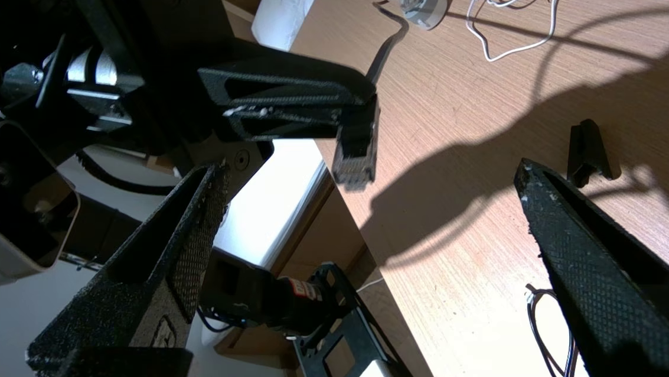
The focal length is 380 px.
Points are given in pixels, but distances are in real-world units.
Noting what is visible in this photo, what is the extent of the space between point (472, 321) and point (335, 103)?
0.355 metres

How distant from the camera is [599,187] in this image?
33.7 centimetres

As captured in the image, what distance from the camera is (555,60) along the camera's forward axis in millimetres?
401

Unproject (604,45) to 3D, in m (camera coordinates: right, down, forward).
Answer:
(0.265, -0.141, 0.361)

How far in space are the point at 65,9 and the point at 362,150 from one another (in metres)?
0.185

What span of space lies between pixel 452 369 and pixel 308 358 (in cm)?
30.4

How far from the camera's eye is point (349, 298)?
2.083 feet

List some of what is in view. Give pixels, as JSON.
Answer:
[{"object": "ethernet cable", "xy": [387, 47]}]

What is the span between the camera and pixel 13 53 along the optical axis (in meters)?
0.194

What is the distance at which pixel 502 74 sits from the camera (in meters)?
0.456

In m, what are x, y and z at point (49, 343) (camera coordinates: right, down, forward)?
(-0.049, 0.026, 0.066)

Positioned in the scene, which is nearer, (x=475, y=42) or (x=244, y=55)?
(x=244, y=55)

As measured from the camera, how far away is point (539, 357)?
13.59 inches

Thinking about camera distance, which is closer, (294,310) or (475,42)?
(475,42)

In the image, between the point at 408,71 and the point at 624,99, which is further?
the point at 408,71

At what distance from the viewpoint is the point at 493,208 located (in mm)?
425

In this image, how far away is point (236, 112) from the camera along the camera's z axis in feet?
0.537

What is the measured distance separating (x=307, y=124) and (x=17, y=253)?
0.398 ft
